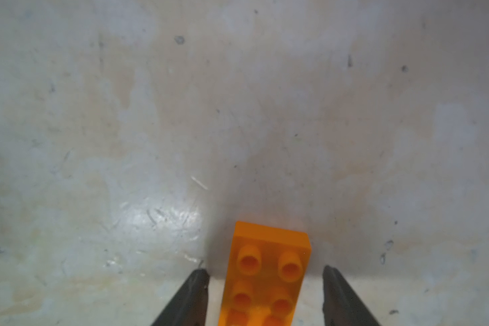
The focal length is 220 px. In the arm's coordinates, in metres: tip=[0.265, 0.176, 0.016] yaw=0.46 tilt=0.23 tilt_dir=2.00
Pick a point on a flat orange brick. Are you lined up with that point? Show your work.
Flat orange brick: at (271, 246)
Going straight down, the gripper lands at: (268, 274)
Error right in the image ≈ 0.001 m
Error up in the image ≈ 0.016 m
Image right, in the arm's axes = (cos(yaw), sin(yaw)) = (cos(0.46), sin(0.46)) = (0.896, 0.444)
Image up, in the arm's axes = (-sin(yaw), cos(yaw)) = (-0.444, 0.896)
Move = error right · image right + error up · image up = 0.001 · (0.896, 0.444) + 0.016 · (-0.444, 0.896) = (-0.006, 0.015) m
Target = tip + move = (0.265, 0.176) + (-0.006, 0.015) = (0.259, 0.191) m
Distance to move = √((-0.006)² + 0.015²) = 0.016 m
Lined up (within 0.02 m)? 0.016 < 0.02, so yes
